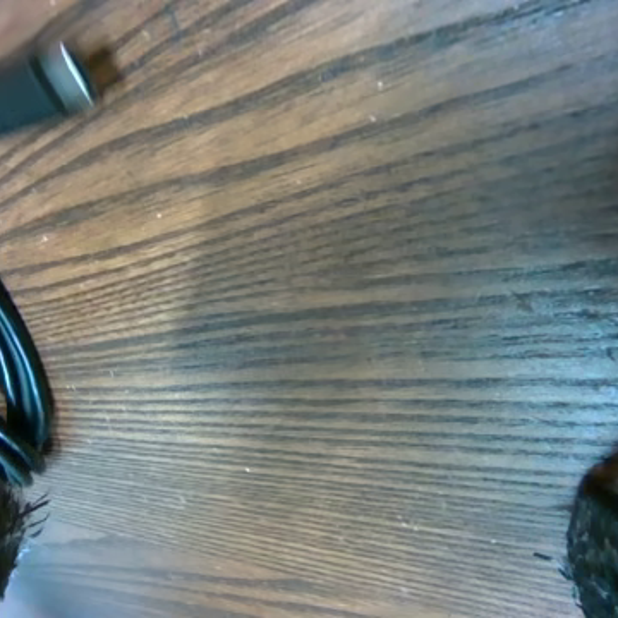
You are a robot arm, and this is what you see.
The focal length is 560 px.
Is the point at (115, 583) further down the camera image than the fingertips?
Yes
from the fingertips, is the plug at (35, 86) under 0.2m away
Yes
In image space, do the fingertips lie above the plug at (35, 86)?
No
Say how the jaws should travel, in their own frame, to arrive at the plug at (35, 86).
0.049m left / 0.066m up / 0.036m forward
